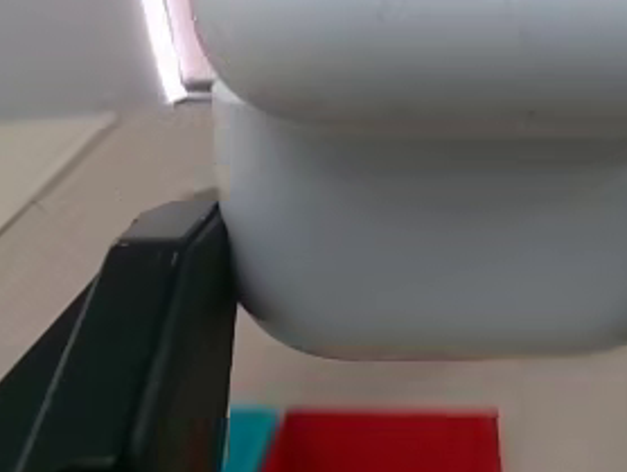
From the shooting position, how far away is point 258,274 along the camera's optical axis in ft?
0.30

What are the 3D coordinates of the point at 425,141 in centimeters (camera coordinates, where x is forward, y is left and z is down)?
(8.1, -1.0, -0.9)

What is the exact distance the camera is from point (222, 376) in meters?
0.09

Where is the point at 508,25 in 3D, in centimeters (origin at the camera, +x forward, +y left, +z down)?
(6.7, -1.5, -1.6)

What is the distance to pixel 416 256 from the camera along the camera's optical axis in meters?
0.09

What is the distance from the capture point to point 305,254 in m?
0.09

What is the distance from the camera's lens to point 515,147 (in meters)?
0.08

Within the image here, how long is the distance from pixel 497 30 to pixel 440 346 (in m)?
0.04

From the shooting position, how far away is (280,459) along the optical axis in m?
0.29

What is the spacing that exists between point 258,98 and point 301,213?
1.5 cm

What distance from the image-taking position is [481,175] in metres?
0.08

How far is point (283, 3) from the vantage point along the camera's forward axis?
0.225 feet

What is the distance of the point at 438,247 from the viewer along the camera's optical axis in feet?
0.28

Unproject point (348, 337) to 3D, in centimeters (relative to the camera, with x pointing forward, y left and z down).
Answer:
(9.3, -0.4, 1.0)

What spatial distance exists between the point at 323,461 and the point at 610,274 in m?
0.23
